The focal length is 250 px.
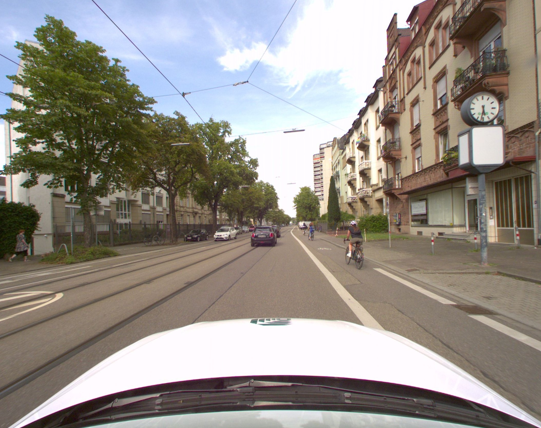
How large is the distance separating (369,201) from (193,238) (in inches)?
862

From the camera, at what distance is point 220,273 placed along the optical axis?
7583 millimetres

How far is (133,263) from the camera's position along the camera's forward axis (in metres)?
10.6

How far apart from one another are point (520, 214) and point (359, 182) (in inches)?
1090

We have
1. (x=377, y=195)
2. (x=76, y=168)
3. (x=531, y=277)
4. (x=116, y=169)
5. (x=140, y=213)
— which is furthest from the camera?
(x=140, y=213)

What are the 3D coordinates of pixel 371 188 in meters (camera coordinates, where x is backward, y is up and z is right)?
(-31.13, 3.13, 12.48)

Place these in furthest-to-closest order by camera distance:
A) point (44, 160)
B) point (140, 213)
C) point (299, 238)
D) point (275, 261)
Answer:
point (140, 213)
point (299, 238)
point (44, 160)
point (275, 261)

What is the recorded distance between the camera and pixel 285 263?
31.8 ft

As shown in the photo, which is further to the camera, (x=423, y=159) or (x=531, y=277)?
(x=423, y=159)

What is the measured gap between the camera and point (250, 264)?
9497 millimetres

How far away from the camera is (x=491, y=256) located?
863 cm

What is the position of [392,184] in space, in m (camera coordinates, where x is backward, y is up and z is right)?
(-25.57, 2.92, 12.33)

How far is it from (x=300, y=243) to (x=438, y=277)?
12376 millimetres

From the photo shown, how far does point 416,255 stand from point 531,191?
18.5 feet

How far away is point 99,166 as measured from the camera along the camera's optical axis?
15474 millimetres

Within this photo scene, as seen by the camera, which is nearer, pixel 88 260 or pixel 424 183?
pixel 88 260

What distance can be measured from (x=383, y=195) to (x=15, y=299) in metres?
28.8

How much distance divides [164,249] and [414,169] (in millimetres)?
21013

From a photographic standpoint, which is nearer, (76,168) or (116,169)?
(76,168)

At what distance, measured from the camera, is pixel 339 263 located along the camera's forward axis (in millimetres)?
9688

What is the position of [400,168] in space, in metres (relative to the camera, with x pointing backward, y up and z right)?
(-24.12, 4.28, 12.37)

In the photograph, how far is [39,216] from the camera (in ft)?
49.0

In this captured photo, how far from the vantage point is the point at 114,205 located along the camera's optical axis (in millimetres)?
30334
